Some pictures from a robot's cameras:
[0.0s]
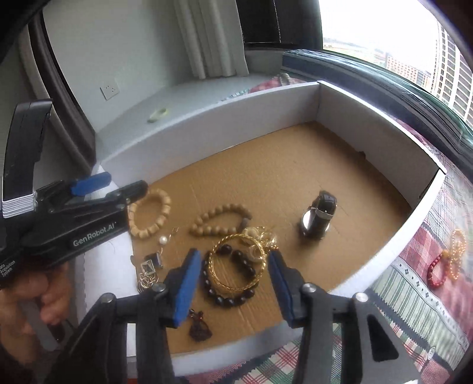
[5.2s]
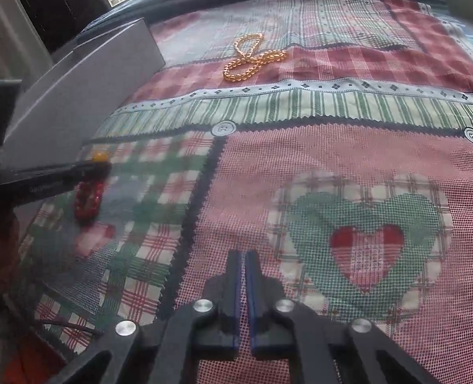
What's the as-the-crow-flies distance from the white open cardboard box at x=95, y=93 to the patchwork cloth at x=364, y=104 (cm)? 34 cm.
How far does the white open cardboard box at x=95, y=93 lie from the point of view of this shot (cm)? 29 cm.
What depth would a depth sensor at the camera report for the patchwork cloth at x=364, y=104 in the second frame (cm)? 20 cm.
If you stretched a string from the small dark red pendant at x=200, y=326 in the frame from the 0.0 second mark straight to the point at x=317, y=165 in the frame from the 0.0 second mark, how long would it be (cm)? 29 cm.
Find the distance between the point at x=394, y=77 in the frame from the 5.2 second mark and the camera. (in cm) 21 cm.
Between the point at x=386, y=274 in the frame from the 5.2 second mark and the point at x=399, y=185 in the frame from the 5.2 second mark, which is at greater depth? The point at x=399, y=185 in the frame from the 5.2 second mark.
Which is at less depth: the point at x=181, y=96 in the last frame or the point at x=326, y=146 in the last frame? The point at x=326, y=146 in the last frame.
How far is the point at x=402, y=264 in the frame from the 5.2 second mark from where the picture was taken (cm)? 12 cm.
